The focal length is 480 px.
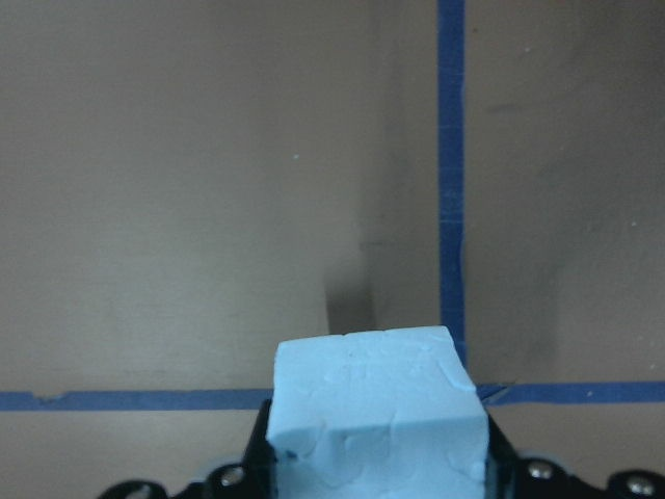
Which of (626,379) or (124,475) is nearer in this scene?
(626,379)

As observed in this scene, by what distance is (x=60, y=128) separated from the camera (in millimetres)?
192

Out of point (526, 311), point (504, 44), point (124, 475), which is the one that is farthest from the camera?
point (124, 475)

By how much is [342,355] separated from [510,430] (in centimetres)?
10.2

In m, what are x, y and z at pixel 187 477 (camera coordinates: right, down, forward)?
(-0.068, 0.106, 0.224)

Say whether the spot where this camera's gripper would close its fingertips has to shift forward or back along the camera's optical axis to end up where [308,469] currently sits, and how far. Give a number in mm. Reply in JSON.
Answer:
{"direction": "back", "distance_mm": 37}

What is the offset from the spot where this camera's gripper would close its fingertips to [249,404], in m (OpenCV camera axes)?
(-0.049, 0.011, 0.054)

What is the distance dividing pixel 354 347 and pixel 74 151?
137 mm

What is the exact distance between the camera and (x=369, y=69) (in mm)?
182

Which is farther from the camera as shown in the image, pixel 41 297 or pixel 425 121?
pixel 41 297

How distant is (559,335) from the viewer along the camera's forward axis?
200 millimetres

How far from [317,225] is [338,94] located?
0.168ft

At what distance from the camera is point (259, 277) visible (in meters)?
0.20

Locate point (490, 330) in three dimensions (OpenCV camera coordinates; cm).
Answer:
(6.5, 3.3, 20.1)

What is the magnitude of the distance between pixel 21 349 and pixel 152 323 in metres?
0.06

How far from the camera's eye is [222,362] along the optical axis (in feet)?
0.69

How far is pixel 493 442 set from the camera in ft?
0.41

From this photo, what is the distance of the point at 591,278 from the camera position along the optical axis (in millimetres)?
194

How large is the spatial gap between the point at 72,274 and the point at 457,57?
17.9 centimetres

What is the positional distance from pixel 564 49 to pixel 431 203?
7.3 cm

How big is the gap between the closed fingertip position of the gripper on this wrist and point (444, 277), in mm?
68

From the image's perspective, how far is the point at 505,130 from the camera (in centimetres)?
18.4

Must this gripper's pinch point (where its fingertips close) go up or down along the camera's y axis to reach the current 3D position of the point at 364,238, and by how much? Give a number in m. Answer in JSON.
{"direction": "up", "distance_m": 0.062}

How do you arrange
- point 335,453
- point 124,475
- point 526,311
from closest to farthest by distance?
point 335,453 < point 526,311 < point 124,475

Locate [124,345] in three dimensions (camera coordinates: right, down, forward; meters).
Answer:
(-0.092, 0.042, 0.211)

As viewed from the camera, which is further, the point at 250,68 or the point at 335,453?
the point at 250,68

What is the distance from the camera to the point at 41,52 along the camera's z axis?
7.34 inches
